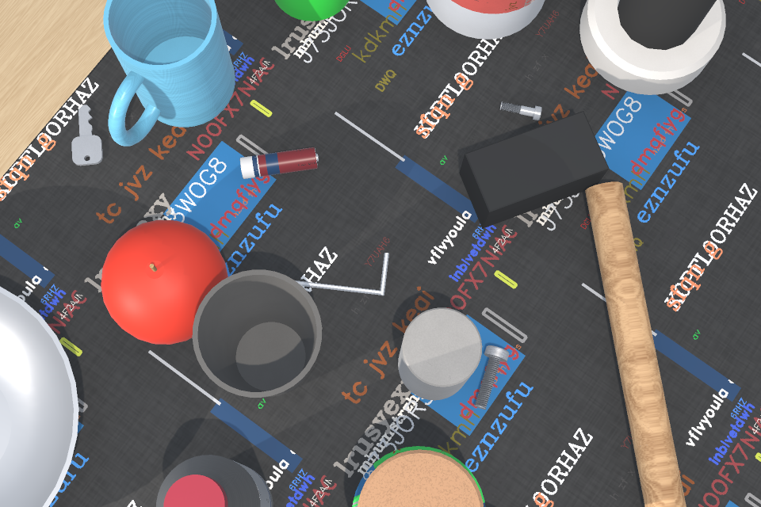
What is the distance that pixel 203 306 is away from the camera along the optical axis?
62.2cm

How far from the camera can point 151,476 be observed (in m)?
0.70

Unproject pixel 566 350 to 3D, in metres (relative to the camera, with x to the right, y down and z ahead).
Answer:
(0.120, 0.063, 0.720)

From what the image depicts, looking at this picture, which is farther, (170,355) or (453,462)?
(170,355)

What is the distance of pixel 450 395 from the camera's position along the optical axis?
70.5 centimetres

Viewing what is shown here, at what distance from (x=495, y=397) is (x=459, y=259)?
9.3cm

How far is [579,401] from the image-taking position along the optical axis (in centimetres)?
71.2

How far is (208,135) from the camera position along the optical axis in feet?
2.46

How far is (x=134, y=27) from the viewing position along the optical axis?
0.71 metres

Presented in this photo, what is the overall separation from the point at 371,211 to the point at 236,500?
0.777 feet

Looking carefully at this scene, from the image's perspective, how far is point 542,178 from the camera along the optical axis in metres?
0.70

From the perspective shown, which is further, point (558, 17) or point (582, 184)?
point (558, 17)

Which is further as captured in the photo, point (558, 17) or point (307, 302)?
point (558, 17)

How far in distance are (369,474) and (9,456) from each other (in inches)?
9.35

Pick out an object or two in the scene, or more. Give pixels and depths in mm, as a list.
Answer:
- key (86, 141): 744 mm

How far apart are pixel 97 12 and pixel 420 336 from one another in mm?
1191

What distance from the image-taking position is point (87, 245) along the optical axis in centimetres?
73.0

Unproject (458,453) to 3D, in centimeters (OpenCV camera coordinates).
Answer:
(4.9, 12.7, 70.3)
